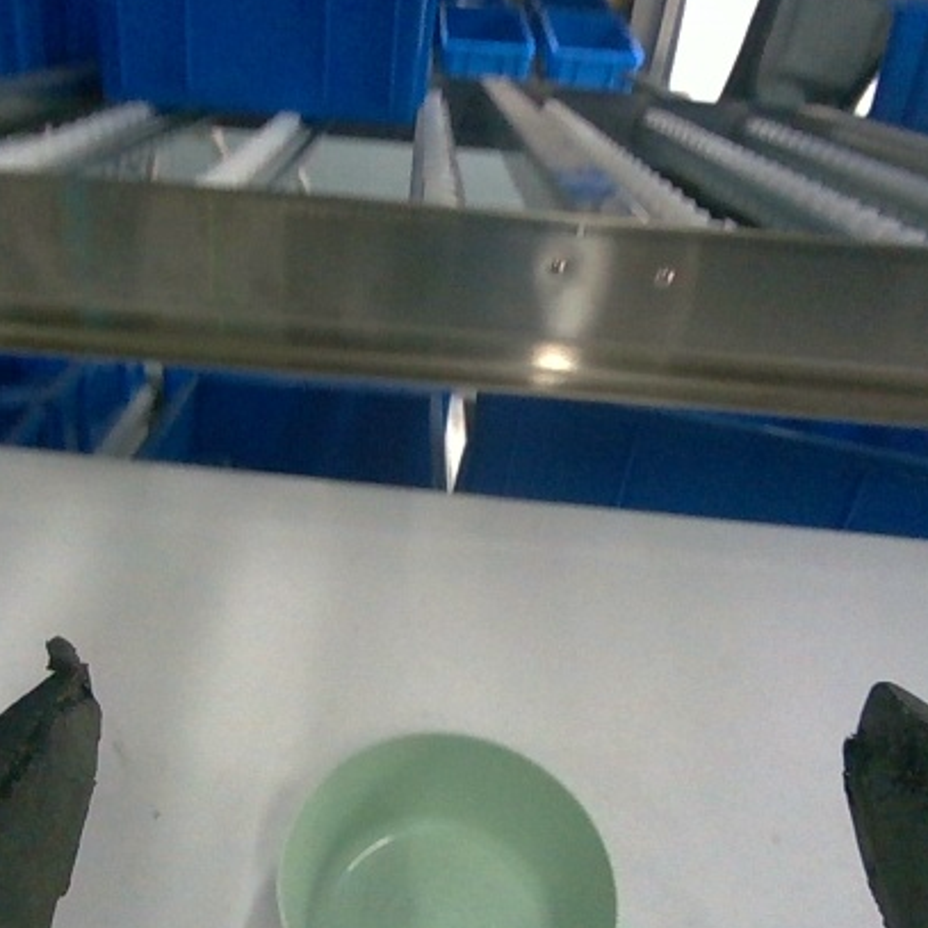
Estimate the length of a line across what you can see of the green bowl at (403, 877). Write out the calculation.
Physical size ≈ 12.0 cm
Endpoints: (279, 877), (614, 877)
Size in the image = 614 - 279 = 335 px
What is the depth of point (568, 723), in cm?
43.2
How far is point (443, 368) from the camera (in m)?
0.511
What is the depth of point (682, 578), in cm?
52.7
